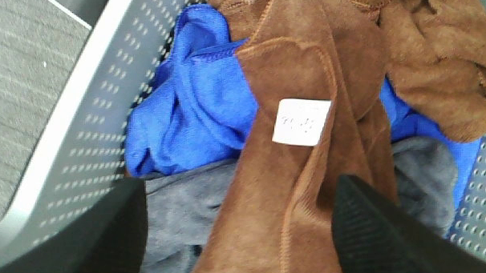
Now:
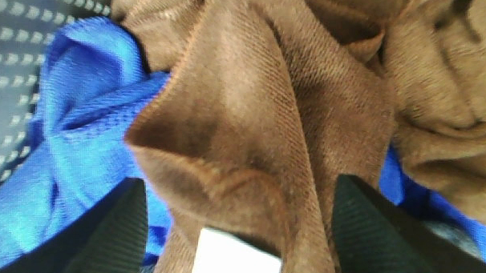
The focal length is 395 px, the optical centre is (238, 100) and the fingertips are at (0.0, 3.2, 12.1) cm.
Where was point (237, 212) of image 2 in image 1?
[304, 79]
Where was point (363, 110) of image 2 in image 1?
[370, 46]
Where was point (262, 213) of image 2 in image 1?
[319, 77]
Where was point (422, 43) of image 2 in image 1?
[402, 15]
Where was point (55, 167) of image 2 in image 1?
[181, 86]
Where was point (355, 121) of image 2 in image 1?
[366, 52]
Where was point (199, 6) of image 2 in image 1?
out of view
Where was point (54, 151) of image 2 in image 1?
[183, 74]
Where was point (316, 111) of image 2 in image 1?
[343, 49]
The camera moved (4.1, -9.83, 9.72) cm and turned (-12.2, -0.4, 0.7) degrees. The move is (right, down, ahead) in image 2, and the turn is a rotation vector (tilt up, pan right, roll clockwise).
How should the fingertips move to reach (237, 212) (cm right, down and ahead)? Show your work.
Match in image 1: (304, 79)
Lens distortion: small
Without the rotation = (304, 79) rotated by (12.2, 0.4, -0.7) degrees = (308, -9)
Parallax in y = -9 - 212 = -221 px
Pixels from centre = -9 - 100 = -109 px
Depth = (focal length * move down - pixels from centre * move ahead) / parallax = (395 * (-9.83) - (-109) * 9.72) / (-221) = (-3882.85 - (-1059.48)) / (-221) = -2823.37 / (-221) = 12.8 cm
Right of the camera = (x - centre x) * depth / focal length = (237 - 238) * 12.8 / 395 = 0.0 cm
Down from the camera = (y - centre y) * depth / focal length = (212 - 100) * 12.8 / 395 = 3.6 cm
Offset = (right, down, depth) - fingertips = (0.0, 3.6, 12.8) - (0.0, 3.2, 12.1) = (0.0, 0.4, 0.7) cm
Would closing now pinch that exact spot? maybe
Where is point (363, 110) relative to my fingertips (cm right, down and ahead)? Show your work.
Match in image 1: (370, 46)
Lens distortion: small
Without the rotation = (370, 46) rotated by (12.2, 0.4, -0.7) degrees = (379, -46)
Parallax in y = -46 - 110 = -156 px
Pixels from centre = -46 - 100 = -146 px
Depth = (focal length * move down - pixels from centre * move ahead) / parallax = (395 * (-9.83) - (-146) * 9.72) / (-156) = (-3882.85 - (-1419.12)) / (-156) = -2463.73 / (-156) = 15.8 cm
Right of the camera = (x - centre x) * depth / focal length = (363 - 238) * 15.8 / 395 = 5.0 cm
Down from the camera = (y - centre y) * depth / focal length = (110 - 100) * 15.8 / 395 = 0.4 cm
Offset = (right, down, depth) - fingertips = (5.0, 0.4, 15.8) - (0.0, 3.2, 12.1) = (5.0, -2.8, 3.7) cm
Would closing now pinch that exact spot? no
